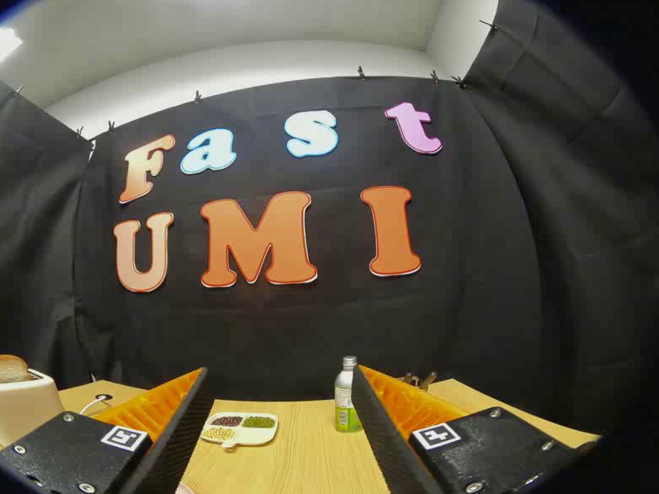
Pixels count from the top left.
**Which is the more distant of the spot at <409, 303> and the counter at <311, 457>? Answer in a sentence.**
Of the spot at <409, 303> and the counter at <311, 457>, the one with the larger depth is the spot at <409, 303>.

**How far into the scene is the spot at <470, 200>, counting from the camera in cm? Answer in a sentence.**
From the lens, the spot at <470, 200> is about 89.0 cm away.

**Is the spot at <273, 89> less than 200 cm from the camera?**
yep

**From where the camera sits, does the spot at <225, 61> lie nearer than the spot at <374, 212>?**
nope

**What's the z-distance of the spot at <124, 392> from the camera in cm? Answer in a sentence.**
Along the camera's viewing axis, the spot at <124, 392> is 54.5 cm out.

**From the camera, how far is the spot at <307, 216> in cm? Answer in a sentence.**
The spot at <307, 216> appears at a camera distance of 87.1 cm.

**From the spot at <470, 200>, how far is the counter at <311, 457> in cm? Answer in a sentence.**
Measured in 3D, the distance from the spot at <470, 200> to the counter at <311, 457> is 96.6 cm.

**Straight-line distance, the spot at <273, 89> to the spot at <307, 216> in cm? Answer in a sentence.**
Measured point to point, the spot at <273, 89> and the spot at <307, 216> are 78.9 cm apart.

